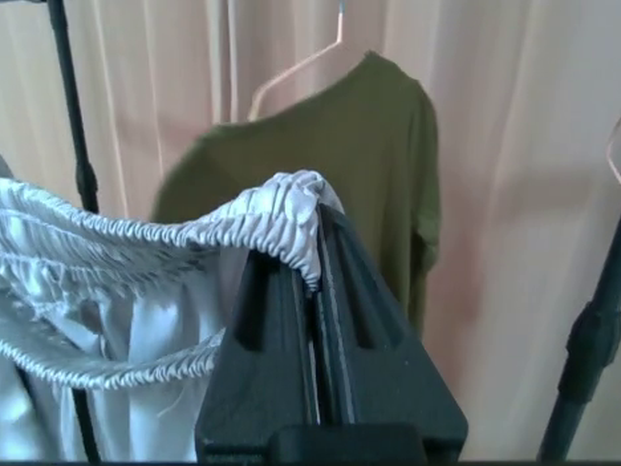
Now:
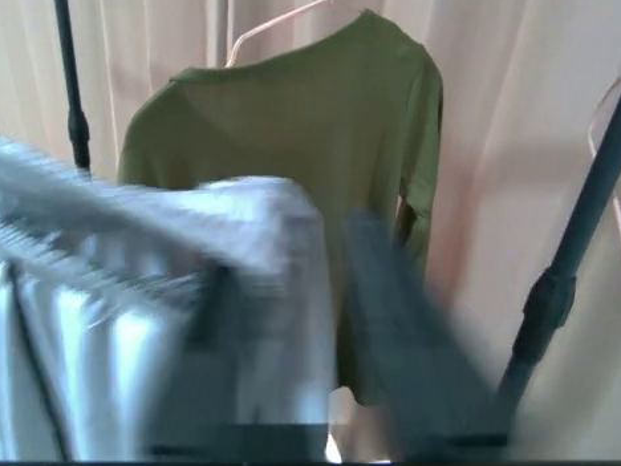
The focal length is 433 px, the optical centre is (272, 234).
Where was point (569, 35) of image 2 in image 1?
[577, 63]
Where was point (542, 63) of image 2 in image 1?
[550, 91]
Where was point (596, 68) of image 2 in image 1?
[606, 94]
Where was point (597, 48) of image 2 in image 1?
[606, 75]
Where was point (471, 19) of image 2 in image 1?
[476, 52]
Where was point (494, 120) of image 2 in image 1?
[506, 149]
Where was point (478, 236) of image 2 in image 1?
[497, 266]
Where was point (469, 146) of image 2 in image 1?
[481, 176]
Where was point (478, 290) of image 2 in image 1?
[500, 319]
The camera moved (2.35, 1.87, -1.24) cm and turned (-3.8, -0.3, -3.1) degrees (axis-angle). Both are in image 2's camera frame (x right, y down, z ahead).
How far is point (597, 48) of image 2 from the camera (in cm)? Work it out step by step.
Match in image 1: (606, 75)
Lens distortion: small
Corrected for the turn = (606, 75) rotated by (3.8, 0.3, 3.1) degrees = (628, 60)
Shift in x = 628 - 597 = 31 px
Pixels from centre = 628 - 272 = 356 px
Depth = (focal length × move right - pixels from centre × move ahead) / shift = (433 × 2.35 - 356 × (-1.24)) / 31 = (1017.55 - (-441.44)) / 31 = 1458.99 / 31 = 47.1 cm
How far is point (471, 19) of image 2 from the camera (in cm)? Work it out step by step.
Match in image 1: (476, 52)
Lens distortion: small
Corrected for the turn = (476, 52) rotated by (3.8, 0.3, 3.1) degrees = (496, 29)
Shift in x = 496 - 471 = 25 px
Pixels from centre = 496 - 272 = 224 px
Depth = (focal length × move right - pixels from centre × move ahead) / shift = (433 × 2.35 - 224 × (-1.24)) / 25 = (1017.55 - (-277.76)) / 25 = 1295.31 / 25 = 51.8 cm
